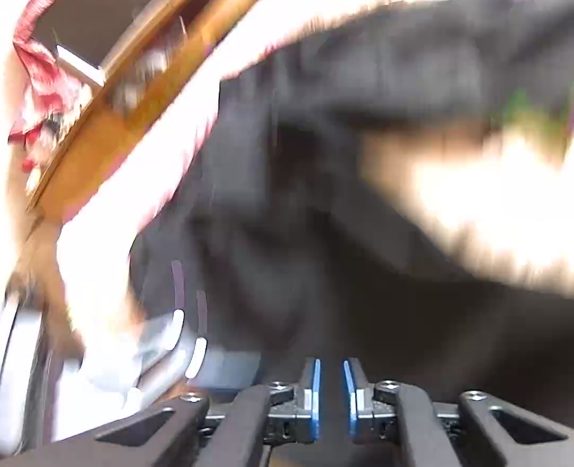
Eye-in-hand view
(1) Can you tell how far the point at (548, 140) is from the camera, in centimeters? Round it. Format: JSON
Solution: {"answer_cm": 21}
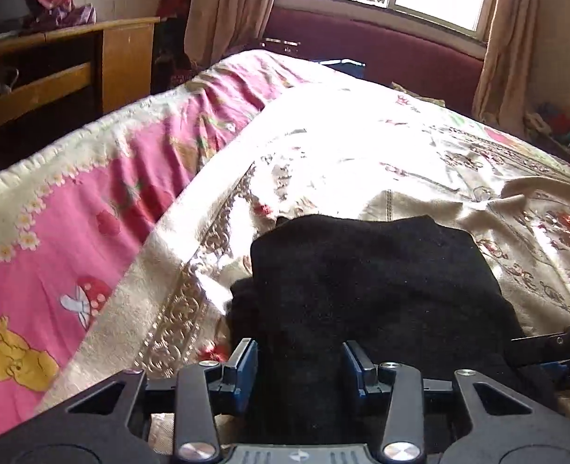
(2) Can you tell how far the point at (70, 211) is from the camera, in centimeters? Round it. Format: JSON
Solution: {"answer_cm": 29}
